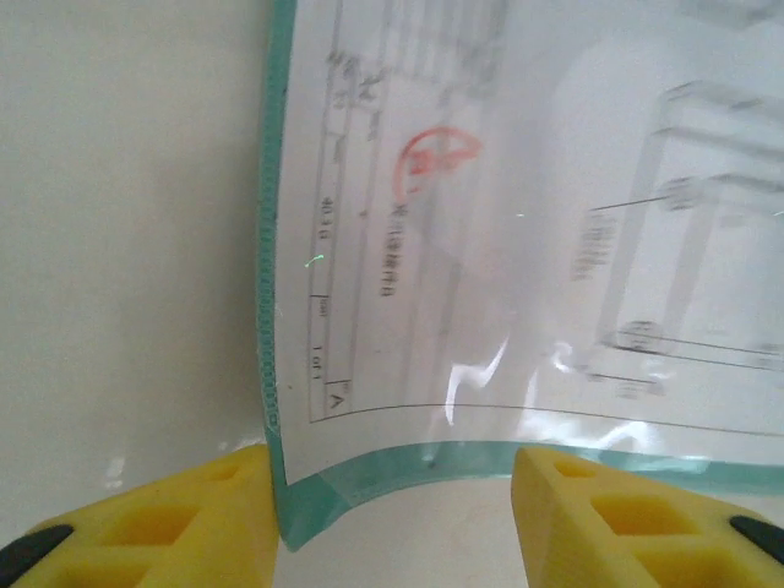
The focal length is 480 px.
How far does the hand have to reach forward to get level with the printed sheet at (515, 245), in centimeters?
4.8 centimetres
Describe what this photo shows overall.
A printed sheet that looks like a technical drawing lies inside a clear, shiny plastic sleeve with a teal edge, on a pale surface. The sheet has a red stamp mark and line drawings, and parts of it are blurry. Two yellow gripper fingers reach in from the bottom corners.
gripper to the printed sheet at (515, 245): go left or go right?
Right
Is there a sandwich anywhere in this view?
No, there is no sandwich in view.
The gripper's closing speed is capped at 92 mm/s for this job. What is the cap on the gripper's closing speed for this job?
The closing speed is capped at 92 mm/s.
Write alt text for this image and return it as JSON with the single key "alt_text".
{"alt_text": "Yellow gripper fingers near the corner of a teal-edged clear sleeve holding a printed drawing with a red stamp"}
